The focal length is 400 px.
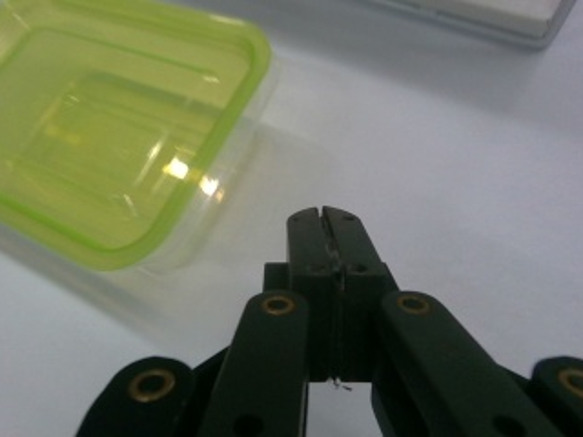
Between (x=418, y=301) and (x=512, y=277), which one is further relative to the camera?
(x=512, y=277)

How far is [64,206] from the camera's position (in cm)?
19.5

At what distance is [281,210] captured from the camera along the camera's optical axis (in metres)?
0.180

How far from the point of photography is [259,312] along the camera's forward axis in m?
0.070

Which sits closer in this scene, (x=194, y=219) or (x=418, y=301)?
(x=418, y=301)

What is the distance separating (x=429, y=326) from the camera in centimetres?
6.6

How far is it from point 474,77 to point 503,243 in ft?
0.278

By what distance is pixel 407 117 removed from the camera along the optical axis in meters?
0.189

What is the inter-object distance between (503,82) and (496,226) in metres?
0.074

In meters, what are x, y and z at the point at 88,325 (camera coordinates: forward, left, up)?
(0.173, 0.090, -0.047)

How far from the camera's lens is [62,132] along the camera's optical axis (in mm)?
211

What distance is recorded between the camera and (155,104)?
0.683 feet

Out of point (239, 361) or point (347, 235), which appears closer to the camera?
point (239, 361)

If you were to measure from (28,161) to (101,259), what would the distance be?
0.079 m

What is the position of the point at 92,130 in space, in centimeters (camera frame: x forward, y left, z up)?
(20.9, 10.6, 4.7)

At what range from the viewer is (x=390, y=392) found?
2.68 inches

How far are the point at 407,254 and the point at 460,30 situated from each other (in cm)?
12.4

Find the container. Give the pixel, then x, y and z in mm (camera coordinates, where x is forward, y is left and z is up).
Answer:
(84, 117), at (213, 112, 55)
